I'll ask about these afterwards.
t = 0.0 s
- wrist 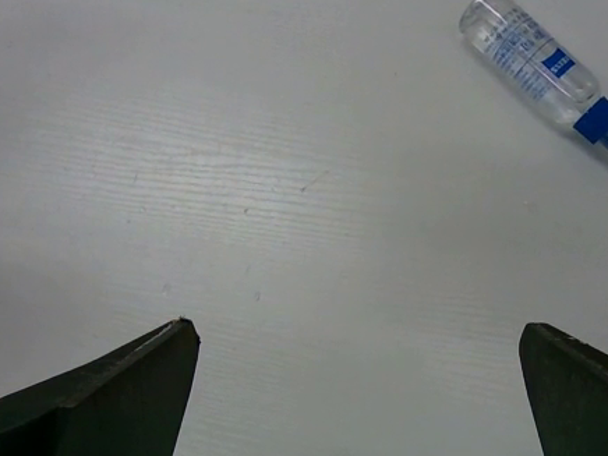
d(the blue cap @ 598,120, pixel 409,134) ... 0.104m
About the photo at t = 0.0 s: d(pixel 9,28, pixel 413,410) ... 0.345m
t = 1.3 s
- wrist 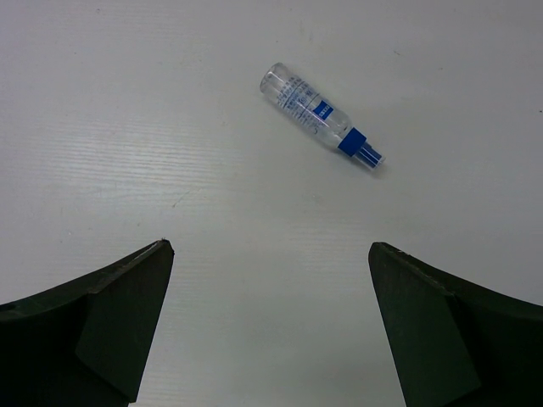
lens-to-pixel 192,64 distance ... 0.321m
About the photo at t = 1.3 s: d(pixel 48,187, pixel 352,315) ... 0.297m
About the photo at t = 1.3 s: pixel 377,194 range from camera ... 0.310m
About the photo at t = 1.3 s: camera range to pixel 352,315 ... 0.294m
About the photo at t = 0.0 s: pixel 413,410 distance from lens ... 0.286m
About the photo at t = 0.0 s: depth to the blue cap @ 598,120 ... 0.288m
